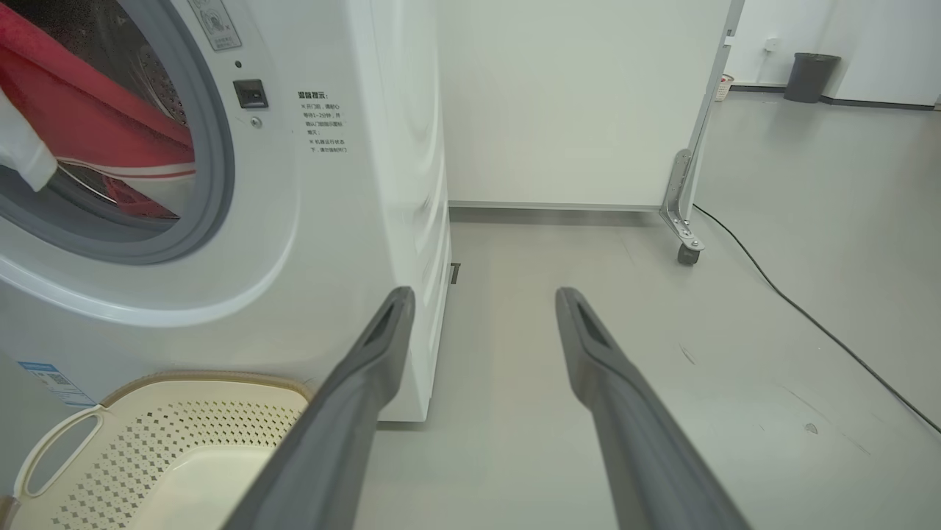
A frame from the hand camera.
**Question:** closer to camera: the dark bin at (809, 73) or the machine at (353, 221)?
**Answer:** the machine

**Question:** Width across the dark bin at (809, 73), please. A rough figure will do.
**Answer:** 0.22 m

